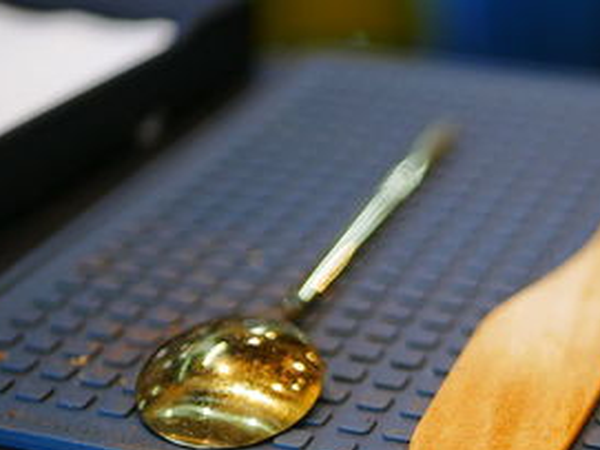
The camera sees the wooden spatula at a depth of fifty-three centimetres.
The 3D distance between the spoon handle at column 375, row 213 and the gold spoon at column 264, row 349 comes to eleven centimetres.
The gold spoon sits fifty-two centimetres from the camera.
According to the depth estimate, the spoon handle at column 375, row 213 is sixty-one centimetres from the camera.
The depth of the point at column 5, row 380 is fifty-three centimetres.
